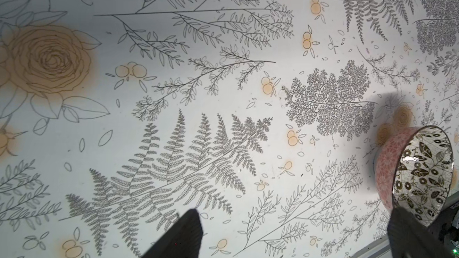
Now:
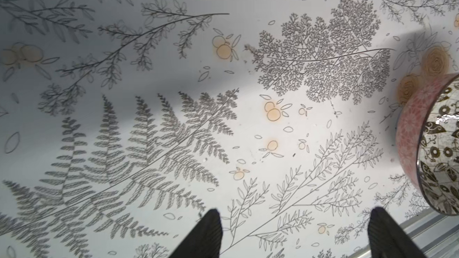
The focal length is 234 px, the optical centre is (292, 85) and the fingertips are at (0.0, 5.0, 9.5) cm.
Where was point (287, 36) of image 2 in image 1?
[310, 83]
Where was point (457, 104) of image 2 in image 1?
[416, 149]
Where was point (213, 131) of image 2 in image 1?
[249, 148]
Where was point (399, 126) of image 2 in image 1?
[378, 161]
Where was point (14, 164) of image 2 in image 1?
[102, 155]
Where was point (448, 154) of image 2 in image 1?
[408, 187]
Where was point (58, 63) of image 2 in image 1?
[155, 81]
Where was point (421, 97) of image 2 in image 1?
[396, 141]
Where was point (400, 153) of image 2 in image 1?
[378, 181]
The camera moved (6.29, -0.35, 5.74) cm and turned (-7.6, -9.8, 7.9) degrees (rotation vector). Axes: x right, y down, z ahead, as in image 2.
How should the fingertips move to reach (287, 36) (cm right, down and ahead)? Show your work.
In image 1: (310, 83)
Lens distortion: small
Without the rotation = (310, 83) rotated by (7.6, 9.8, -7.9) degrees = (349, 46)
Disparity in x = 349 - 287 = 62 px
Pixels from centre = 349 - 292 = 57 px
Depth = (focal length * move right - pixels from centre * move ahead) / disparity = (234 * 6.29 - 57 * 5.74) / 62 = (1471.86 - 327.18) / 62 = 1144.68 / 62 = 18.5 cm
Right of the camera ~ -0.4 cm
Down from the camera ~ -3.7 cm
From the fingertips = (right, down, depth) - fingertips = (-0.4, -3.7, 18.5) - (0.0, 5.0, 9.5) = (-0.4, -8.7, 9.0) cm
Between the fingers? no
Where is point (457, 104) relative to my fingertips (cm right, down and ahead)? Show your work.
In image 1: (416, 149)
Lens distortion: small, but non-square pixels can throw off triangulation
Depth by eye ~ 23.5 cm
Right of the camera ~ 16.6 cm
Down from the camera ~ 1.7 cm
From the fingertips = (right, down, depth) - fingertips = (16.6, 1.7, 23.5) - (0.0, 5.0, 9.5) = (16.6, -3.3, 14.0) cm
Between the fingers? no
